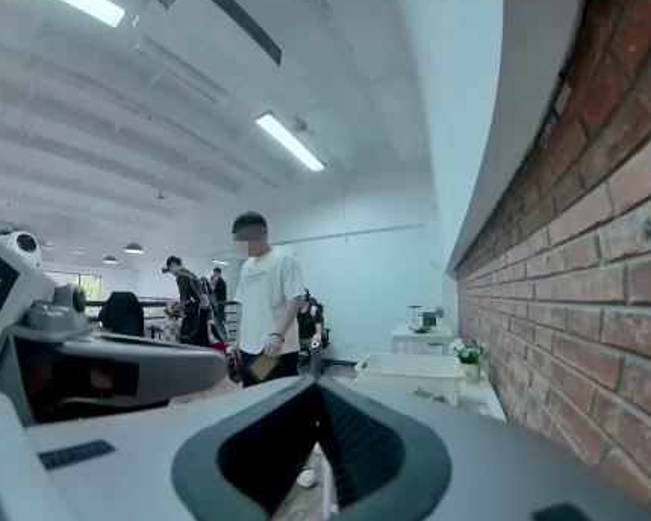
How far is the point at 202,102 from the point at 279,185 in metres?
2.30

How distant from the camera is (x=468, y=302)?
1.73 metres

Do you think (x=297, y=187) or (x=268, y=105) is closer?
(x=268, y=105)

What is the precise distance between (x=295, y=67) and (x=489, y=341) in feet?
8.34

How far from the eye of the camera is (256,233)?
1.43 m

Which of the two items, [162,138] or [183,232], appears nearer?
[162,138]

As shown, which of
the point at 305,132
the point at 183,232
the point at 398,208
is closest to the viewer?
the point at 305,132

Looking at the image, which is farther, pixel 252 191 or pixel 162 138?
pixel 252 191

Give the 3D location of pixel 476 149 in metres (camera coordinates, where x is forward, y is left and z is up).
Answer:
(0.452, -0.353, 0.262)

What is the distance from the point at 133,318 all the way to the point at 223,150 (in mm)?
2632

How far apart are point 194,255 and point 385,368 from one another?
5194 mm

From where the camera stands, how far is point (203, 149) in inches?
121.31

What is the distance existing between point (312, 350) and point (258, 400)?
300.6 cm

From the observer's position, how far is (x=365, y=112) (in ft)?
7.72

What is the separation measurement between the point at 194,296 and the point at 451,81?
303.7 cm

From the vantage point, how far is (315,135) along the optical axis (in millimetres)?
2779

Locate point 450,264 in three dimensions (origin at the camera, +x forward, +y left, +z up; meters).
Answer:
(2.225, -1.309, -0.035)

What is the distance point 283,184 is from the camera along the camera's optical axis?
4.35m

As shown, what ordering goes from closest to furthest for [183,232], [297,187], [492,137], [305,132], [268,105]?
[492,137] → [268,105] → [305,132] → [297,187] → [183,232]

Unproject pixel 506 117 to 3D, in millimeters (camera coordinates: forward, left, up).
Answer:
(293, -305, 244)

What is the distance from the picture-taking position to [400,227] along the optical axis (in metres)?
3.34

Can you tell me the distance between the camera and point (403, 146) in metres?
2.98

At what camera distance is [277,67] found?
1716mm
